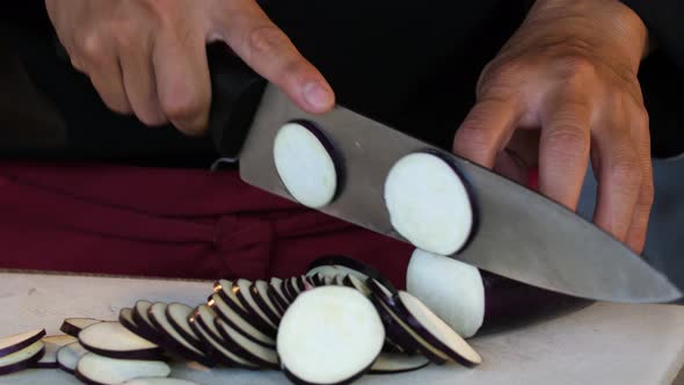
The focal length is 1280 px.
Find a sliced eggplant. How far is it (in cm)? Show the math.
Location: (429, 203)
Opposite edges: (404, 157), (456, 252)
Span in the image = √((456 - 404)² + (252 - 157)²) = 108 px
Physical span ≈ 4.9 cm
Distance = focal length · physical span / span in the image = 1280 · 4.9 / 108 = 58.1 cm
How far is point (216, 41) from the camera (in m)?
0.633
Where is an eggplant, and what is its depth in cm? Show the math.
Location: (480, 296)
Opposite edges: (406, 280), (587, 305)
Span in the image = √((587 - 406)² + (305 - 280)²) = 183 px
Physical span ≈ 8.6 cm
Distance = focal length · physical span / span in the image = 1280 · 8.6 / 183 = 60.2 cm
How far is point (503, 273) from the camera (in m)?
0.581
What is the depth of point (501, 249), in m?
0.575
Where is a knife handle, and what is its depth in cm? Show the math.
Location: (231, 99)
Opposite edges: (224, 43), (233, 158)
Span in the image = √((233 - 224)² + (158 - 43)²) = 115 px
Physical span ≈ 5.6 cm
Distance = focal length · physical span / span in the image = 1280 · 5.6 / 115 = 62.3 cm
